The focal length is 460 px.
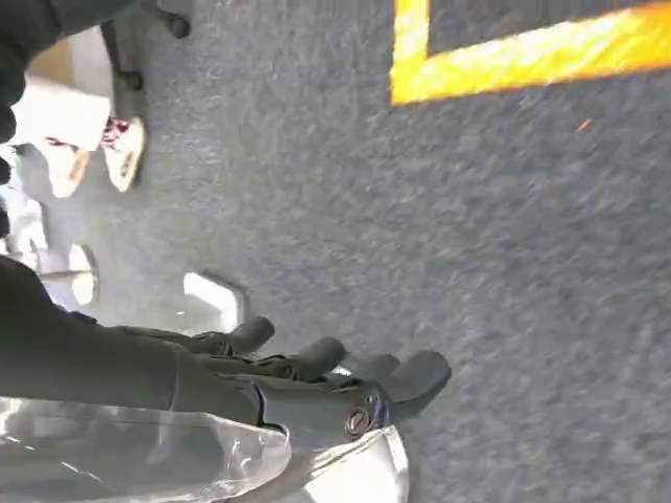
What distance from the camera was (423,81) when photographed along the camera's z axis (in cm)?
69.6

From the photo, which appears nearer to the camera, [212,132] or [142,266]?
[212,132]

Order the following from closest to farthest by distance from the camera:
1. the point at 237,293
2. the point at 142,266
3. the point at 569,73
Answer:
the point at 569,73 < the point at 237,293 < the point at 142,266

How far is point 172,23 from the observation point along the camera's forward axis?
1.20 metres

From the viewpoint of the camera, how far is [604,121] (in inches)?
20.93

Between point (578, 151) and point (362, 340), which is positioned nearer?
point (578, 151)

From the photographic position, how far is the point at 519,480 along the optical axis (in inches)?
26.45

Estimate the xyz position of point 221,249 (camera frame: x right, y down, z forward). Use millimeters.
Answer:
(-310, -4, 1218)

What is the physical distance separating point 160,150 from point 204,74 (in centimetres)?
36.9

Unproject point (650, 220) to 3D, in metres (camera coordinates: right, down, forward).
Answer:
(0.345, -0.034, 0.514)

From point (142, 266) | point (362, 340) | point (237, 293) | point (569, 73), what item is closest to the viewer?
point (569, 73)

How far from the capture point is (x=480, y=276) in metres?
0.67

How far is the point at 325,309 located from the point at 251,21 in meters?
0.65

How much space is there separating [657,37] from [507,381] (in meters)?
0.46

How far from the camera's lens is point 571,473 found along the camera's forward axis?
614 millimetres

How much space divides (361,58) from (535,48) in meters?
0.30

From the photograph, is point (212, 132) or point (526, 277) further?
point (212, 132)

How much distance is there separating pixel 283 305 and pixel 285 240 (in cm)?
15.4

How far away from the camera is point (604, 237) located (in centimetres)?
54.8

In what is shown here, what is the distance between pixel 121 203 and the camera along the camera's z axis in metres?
1.77

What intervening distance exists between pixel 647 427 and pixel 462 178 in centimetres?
38.1

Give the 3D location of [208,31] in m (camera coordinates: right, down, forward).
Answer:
(-0.321, -0.551, 1.119)

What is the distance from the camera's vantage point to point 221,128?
113.8cm
